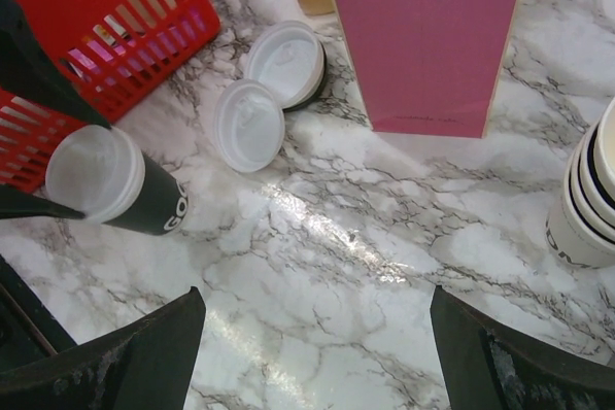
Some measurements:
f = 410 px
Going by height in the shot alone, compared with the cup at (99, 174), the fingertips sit lower.
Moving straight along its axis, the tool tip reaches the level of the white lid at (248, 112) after 0.30 m.
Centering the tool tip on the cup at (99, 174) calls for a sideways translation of 0.19 m to the left.
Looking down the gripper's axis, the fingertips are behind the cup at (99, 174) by 0.19 m.
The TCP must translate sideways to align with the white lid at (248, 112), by 0.08 m to the left.
